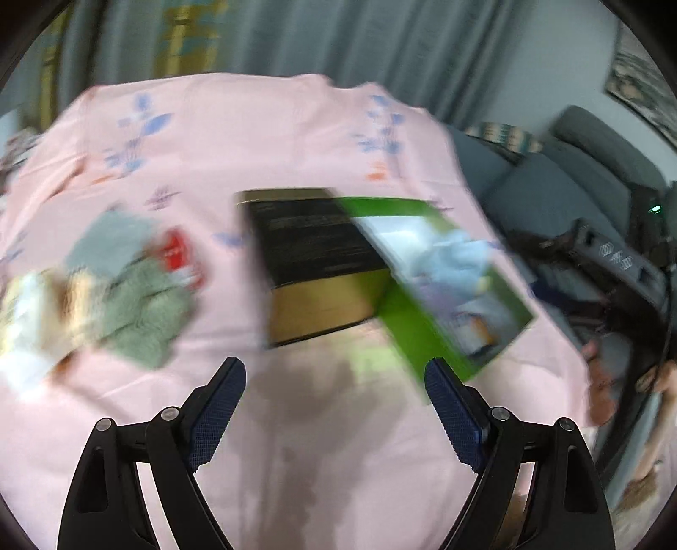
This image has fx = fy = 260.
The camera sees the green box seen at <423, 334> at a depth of 23.6 cm.
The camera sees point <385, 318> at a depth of 28.4 cm.
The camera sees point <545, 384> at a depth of 29.3 cm.
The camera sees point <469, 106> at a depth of 96.9 cm.
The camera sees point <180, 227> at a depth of 31.7 cm.
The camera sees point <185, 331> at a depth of 22.8 cm.
